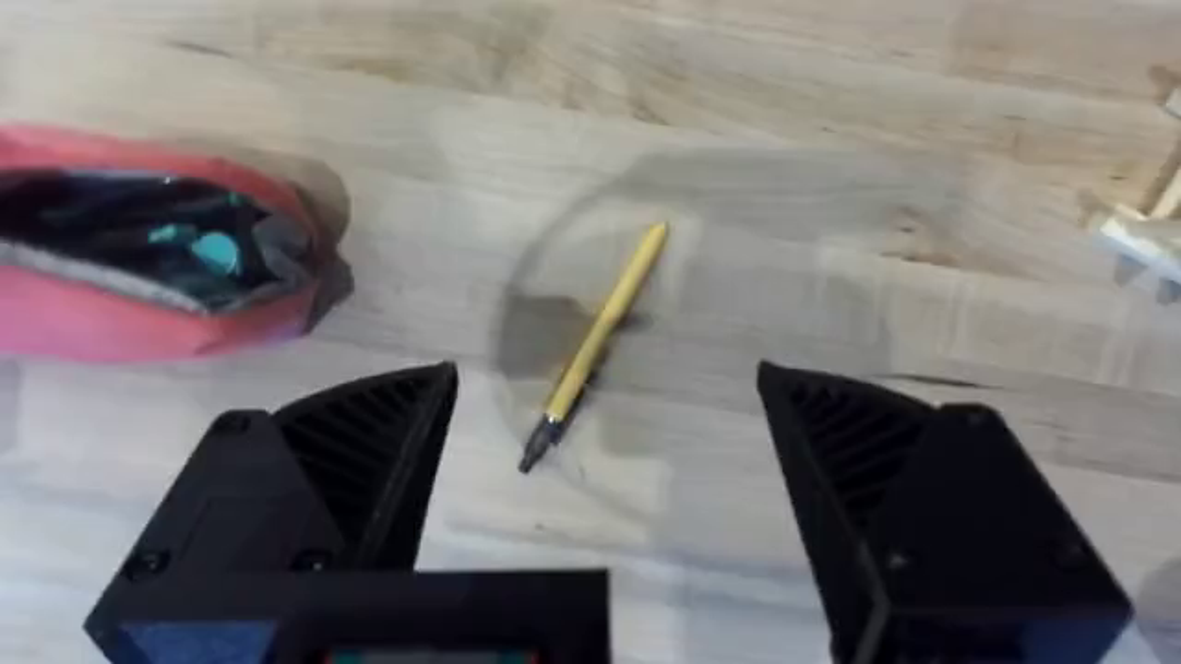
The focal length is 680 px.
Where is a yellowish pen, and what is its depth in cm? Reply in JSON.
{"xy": [563, 397], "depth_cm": 34.6}
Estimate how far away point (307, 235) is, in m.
0.314
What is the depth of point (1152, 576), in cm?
36.1
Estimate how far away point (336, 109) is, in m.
0.336
